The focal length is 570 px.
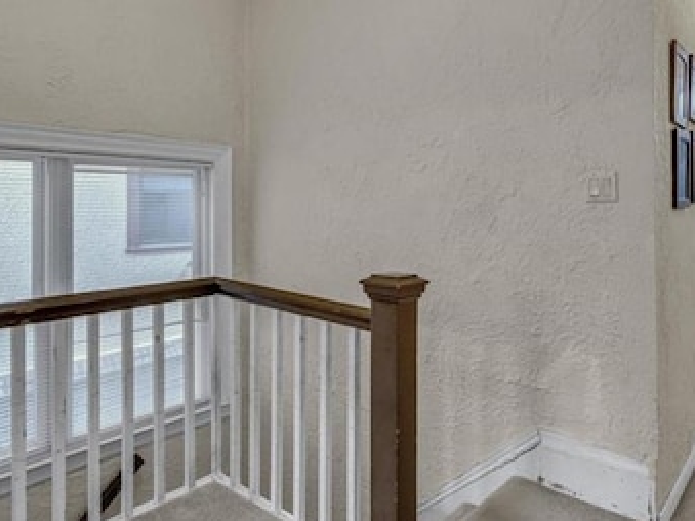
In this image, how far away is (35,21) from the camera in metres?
2.40

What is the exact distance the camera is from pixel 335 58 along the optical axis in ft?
9.30

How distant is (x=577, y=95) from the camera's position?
6.51 ft

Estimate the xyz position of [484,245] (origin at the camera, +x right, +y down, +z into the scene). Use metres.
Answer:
(0.57, -0.07, 2.32)

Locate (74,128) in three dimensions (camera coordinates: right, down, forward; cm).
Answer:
(-124, -61, 258)

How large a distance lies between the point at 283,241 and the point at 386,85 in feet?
3.51

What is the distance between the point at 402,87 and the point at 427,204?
560mm

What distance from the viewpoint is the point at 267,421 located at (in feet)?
11.3

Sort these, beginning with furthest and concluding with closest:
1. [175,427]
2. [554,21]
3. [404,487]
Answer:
1. [175,427]
2. [554,21]
3. [404,487]

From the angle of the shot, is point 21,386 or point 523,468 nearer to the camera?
point 21,386

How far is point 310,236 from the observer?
305 cm

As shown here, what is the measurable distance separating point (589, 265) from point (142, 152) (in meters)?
2.16

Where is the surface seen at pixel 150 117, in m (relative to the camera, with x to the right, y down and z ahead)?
(-0.99, -0.73, 2.86)

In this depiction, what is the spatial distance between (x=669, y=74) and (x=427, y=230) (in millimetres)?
1132

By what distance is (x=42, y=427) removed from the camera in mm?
2649

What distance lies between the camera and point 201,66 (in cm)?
305

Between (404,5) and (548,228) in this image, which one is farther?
(404,5)

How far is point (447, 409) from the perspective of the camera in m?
2.57

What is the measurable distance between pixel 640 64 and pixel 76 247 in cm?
252

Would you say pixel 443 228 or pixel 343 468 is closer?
pixel 443 228

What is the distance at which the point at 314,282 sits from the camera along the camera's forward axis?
3.06 m

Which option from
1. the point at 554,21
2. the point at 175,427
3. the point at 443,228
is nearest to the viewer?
the point at 554,21

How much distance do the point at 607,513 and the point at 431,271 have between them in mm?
1111
